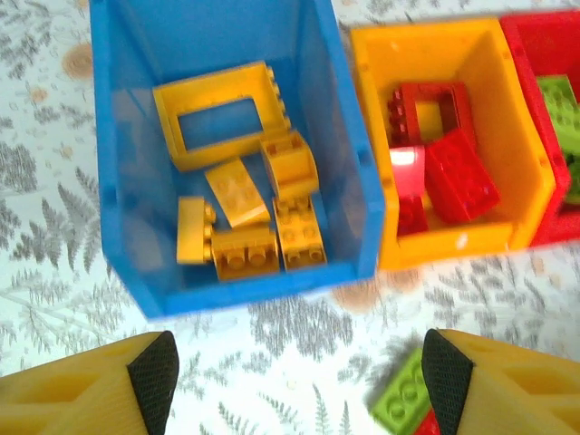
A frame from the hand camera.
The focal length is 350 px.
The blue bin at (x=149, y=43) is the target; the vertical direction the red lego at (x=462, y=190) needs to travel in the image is up.
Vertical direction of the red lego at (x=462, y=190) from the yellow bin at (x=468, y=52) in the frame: down
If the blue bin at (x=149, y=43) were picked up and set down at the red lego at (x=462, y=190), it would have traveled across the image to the right.
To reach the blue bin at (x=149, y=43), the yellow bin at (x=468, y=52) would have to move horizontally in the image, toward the left.
